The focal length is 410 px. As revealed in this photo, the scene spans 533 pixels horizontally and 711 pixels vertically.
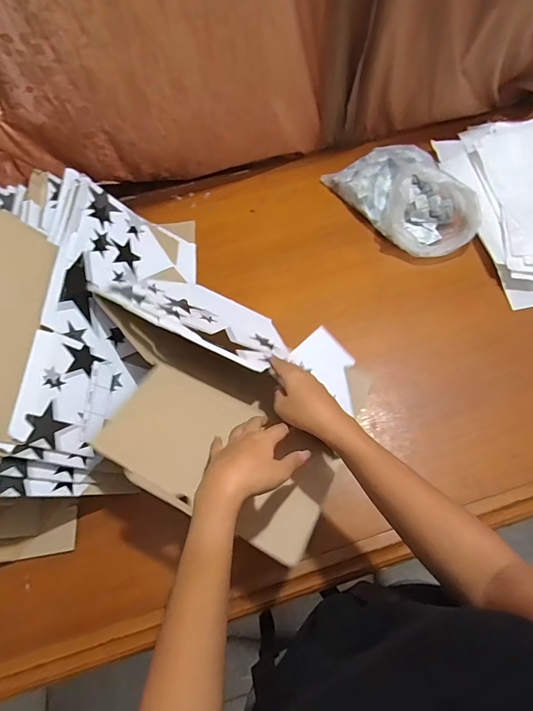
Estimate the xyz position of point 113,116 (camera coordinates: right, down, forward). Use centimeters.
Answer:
(-25.4, -39.7, 67.4)

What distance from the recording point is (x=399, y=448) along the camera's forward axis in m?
0.577

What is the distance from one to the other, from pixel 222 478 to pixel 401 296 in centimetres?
48.7

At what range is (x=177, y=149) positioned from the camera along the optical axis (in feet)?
2.508

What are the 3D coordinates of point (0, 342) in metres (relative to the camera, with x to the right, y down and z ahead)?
(-0.360, -0.018, 0.548)

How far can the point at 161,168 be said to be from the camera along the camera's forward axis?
82.1 centimetres

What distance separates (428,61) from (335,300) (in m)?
0.470

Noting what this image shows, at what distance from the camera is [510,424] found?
598 mm

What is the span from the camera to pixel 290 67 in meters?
0.686

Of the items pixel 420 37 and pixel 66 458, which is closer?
pixel 66 458

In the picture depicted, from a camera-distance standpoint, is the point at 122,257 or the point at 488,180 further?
the point at 488,180

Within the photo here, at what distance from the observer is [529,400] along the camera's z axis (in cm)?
62.9

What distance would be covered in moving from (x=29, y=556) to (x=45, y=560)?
0.78 inches

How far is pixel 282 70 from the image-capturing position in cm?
68.0

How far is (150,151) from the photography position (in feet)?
2.512

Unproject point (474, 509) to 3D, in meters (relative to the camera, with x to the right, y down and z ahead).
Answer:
(0.278, 0.205, 0.540)

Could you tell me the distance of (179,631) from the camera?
29.9 cm

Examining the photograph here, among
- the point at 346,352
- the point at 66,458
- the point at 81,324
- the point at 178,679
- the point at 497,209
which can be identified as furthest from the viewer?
the point at 497,209

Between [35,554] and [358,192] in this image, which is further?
[358,192]

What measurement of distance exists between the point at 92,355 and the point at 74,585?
11.92 inches

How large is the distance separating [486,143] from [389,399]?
56.6 cm

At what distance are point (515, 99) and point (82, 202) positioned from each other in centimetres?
88.0

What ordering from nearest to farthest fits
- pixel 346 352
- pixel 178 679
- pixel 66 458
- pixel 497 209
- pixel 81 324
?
pixel 178 679 → pixel 66 458 → pixel 81 324 → pixel 346 352 → pixel 497 209
